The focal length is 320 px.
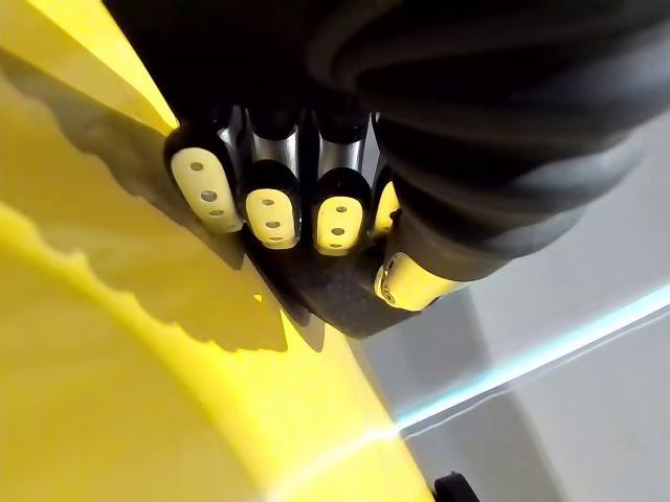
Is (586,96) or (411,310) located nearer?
(586,96)

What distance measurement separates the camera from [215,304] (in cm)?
10.3

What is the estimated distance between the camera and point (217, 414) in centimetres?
6.4

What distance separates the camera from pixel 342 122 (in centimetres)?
8.8

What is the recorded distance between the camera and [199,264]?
0.094 metres

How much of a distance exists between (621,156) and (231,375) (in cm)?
11.6

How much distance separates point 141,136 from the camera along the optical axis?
0.265ft

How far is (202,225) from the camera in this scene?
0.317 ft

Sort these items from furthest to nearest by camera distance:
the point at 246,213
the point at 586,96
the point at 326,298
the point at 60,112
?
the point at 326,298 > the point at 246,213 > the point at 60,112 > the point at 586,96

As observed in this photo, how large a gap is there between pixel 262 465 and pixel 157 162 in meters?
0.080

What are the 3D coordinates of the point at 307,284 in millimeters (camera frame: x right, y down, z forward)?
(-16, 11, 143)

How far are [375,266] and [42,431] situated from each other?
95 millimetres

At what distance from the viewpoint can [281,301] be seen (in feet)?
0.497

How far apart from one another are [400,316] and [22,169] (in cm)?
12.3

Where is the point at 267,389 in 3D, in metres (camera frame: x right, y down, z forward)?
(-0.029, 0.049, 0.122)

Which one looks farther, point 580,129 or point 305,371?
point 305,371

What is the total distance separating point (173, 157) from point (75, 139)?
0.024 meters

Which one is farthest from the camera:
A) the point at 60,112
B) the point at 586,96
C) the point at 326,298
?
the point at 326,298

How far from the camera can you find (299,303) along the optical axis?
15.7 cm

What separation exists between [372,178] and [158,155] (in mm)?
59

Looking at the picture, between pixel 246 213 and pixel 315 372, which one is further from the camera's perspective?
pixel 315 372

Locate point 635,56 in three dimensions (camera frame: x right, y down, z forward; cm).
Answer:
(3.9, -2.7, 4.2)

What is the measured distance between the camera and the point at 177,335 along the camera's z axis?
0.069 meters
